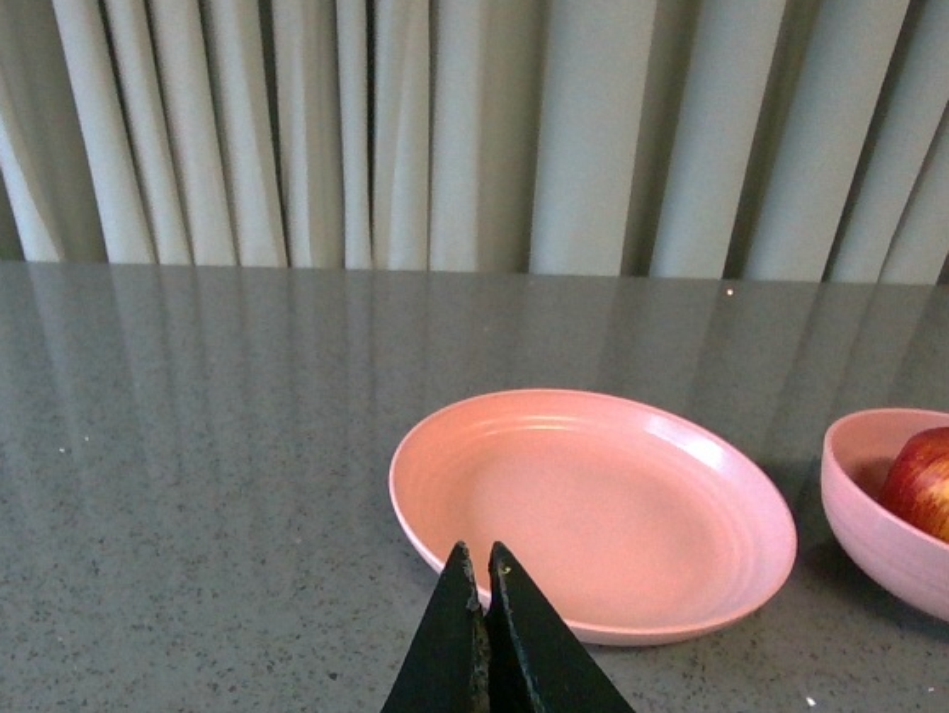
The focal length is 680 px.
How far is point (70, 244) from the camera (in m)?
0.737
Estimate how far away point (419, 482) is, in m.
0.359
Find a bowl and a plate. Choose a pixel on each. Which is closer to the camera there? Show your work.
Bowl: at (881, 521), depth: about 27.8 cm
Plate: at (592, 504), depth: about 36.7 cm
Depths: 27.8 < 36.7
Closer: bowl
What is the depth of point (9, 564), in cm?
32.5
